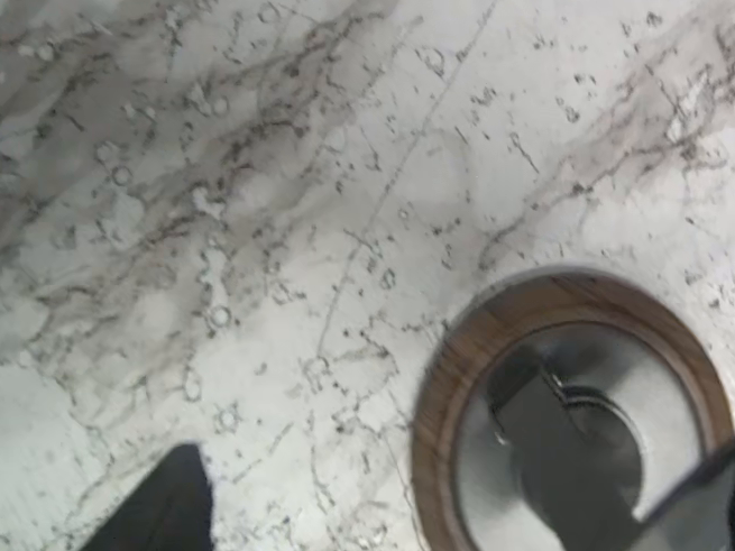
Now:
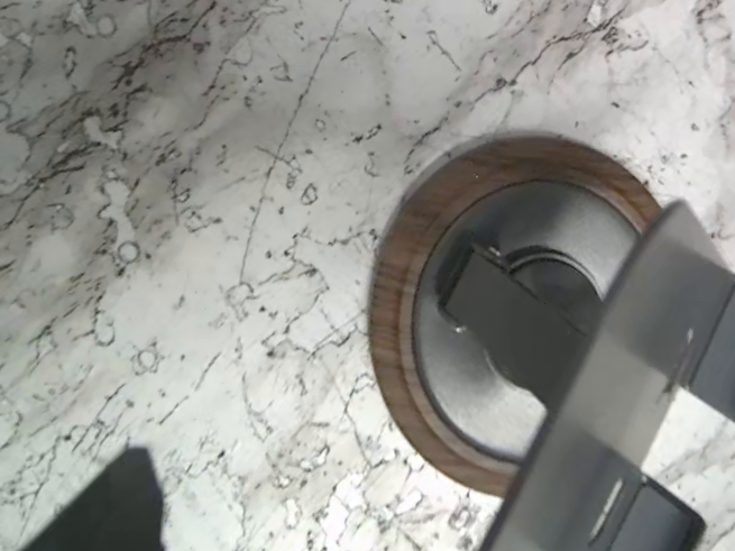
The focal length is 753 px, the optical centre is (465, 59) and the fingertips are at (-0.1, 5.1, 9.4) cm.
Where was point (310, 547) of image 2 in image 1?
out of view
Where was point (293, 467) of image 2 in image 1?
[351, 543]
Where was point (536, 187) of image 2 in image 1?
[608, 333]
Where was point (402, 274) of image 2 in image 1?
[464, 364]
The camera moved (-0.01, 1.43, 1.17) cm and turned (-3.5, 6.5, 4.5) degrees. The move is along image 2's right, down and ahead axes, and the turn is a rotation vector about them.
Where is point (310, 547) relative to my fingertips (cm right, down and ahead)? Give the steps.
Match in image 1: out of view, so can't triangulate
Depth by eye ≈ 20.3 cm
Right of the camera ≈ -4.2 cm
Down from the camera ≈ 12.3 cm
Offset = (right, down, depth) − fingertips = (-4.2, 12.3, 20.3) − (-0.1, 5.1, 9.4) = (-4.1, 7.2, 10.9) cm
Between the fingers? no
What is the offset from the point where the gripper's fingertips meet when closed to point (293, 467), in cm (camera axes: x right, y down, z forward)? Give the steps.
Match in image 1: (351, 543)
Lens distortion: small, but non-square pixels can throw off triangulation
Depth by eye ≈ 20.3 cm
Right of the camera ≈ -4.7 cm
Down from the camera ≈ 10.3 cm
Offset = (right, down, depth) − fingertips = (-4.7, 10.3, 20.3) − (-0.1, 5.1, 9.4) = (-4.6, 5.2, 10.9) cm
Between the fingers? no
